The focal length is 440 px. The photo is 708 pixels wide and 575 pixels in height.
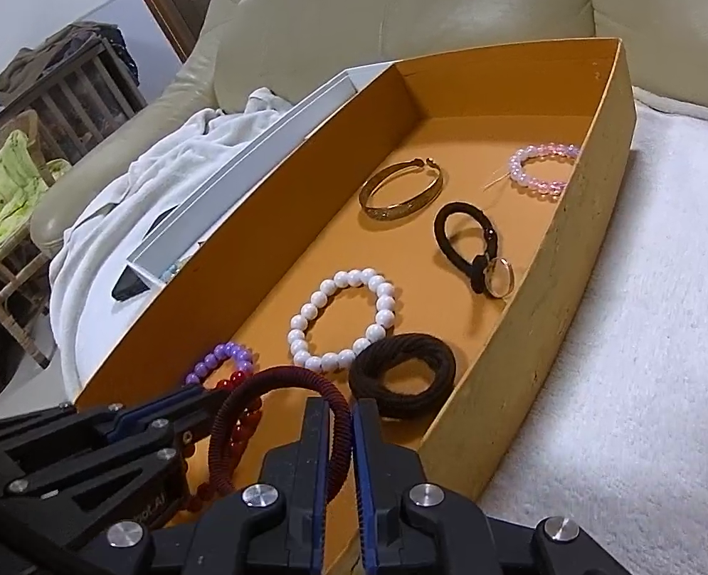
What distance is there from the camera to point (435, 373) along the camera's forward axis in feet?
0.613

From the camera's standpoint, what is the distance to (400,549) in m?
0.068

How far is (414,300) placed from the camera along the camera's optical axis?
0.224 metres

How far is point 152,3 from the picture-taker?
2.129 metres

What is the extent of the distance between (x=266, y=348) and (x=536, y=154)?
207mm

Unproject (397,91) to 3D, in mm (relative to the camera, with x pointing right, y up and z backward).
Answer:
(38, 166, -345)

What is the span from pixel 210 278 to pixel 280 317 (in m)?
0.051

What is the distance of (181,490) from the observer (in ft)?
0.399

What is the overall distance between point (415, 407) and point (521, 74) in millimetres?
247

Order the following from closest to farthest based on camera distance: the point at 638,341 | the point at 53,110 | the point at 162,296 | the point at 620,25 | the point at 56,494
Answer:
1. the point at 56,494
2. the point at 638,341
3. the point at 162,296
4. the point at 620,25
5. the point at 53,110

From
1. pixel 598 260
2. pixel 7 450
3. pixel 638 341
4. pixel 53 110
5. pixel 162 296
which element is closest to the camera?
pixel 7 450

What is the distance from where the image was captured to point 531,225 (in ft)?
0.725

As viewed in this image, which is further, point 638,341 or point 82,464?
point 638,341

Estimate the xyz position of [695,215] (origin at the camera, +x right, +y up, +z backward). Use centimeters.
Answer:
(18.3, 3.9, -18.0)

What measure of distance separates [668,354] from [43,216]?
94.4 cm

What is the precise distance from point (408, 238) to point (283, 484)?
19.5 centimetres

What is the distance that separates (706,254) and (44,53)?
2.385m

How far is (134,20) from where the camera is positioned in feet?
6.854

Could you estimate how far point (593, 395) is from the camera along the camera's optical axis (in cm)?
14.8

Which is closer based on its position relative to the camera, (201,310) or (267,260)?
(201,310)

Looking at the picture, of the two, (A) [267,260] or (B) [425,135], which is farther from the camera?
(B) [425,135]

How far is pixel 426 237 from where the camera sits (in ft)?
0.829

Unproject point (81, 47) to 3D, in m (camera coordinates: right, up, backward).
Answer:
(-1.169, 1.060, -1.423)
